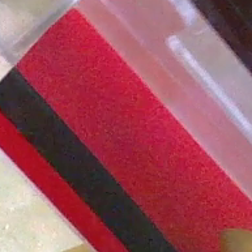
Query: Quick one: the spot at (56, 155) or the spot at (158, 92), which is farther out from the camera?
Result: The spot at (158, 92)
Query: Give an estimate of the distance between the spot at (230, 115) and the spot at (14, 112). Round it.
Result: 7 centimetres
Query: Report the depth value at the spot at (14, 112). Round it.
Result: 7 centimetres
